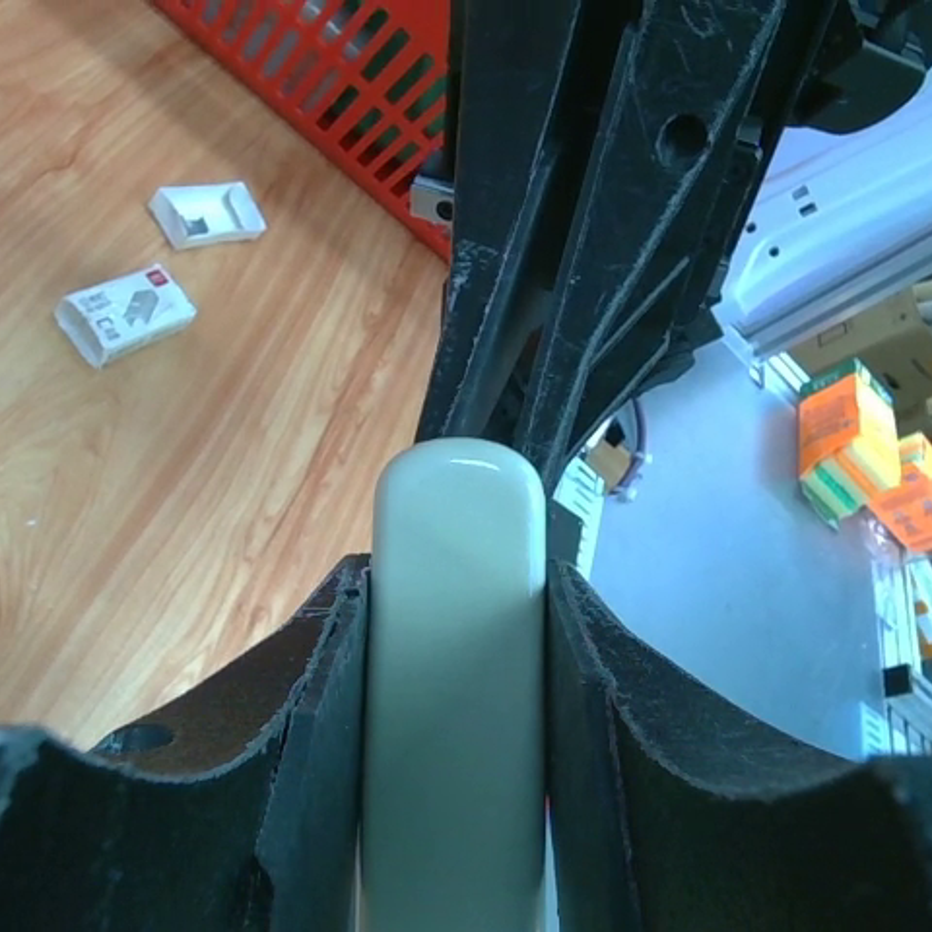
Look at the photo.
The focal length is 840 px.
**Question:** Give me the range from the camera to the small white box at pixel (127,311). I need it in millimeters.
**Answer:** 380 mm

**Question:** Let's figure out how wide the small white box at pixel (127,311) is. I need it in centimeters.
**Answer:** 3.3 cm

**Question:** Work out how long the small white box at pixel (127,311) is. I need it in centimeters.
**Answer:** 5.5 cm

